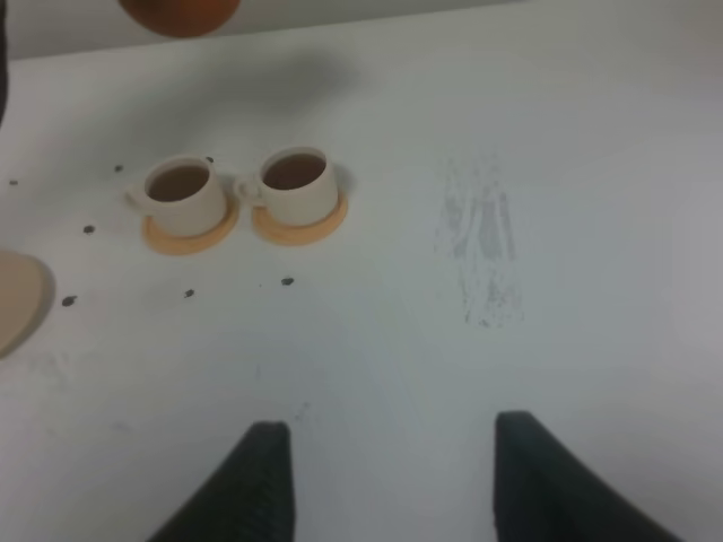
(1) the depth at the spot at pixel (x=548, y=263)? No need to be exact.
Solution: 46 cm
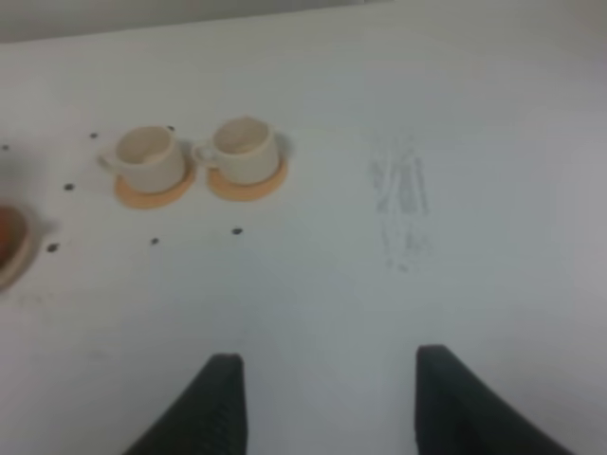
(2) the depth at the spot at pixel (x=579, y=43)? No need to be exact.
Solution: 58 cm
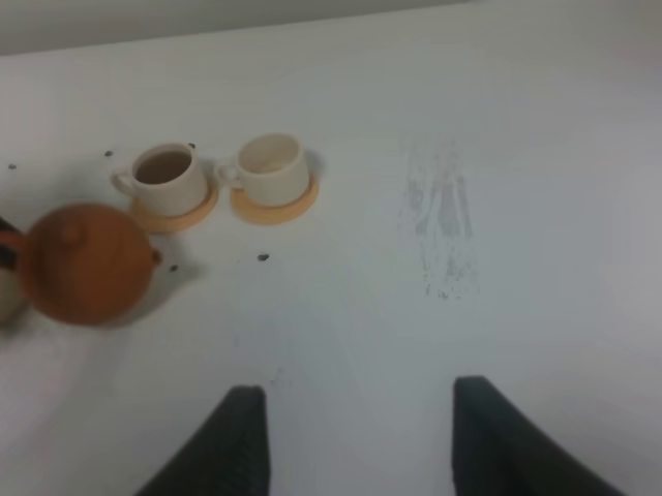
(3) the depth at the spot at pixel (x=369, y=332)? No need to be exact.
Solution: 42 cm
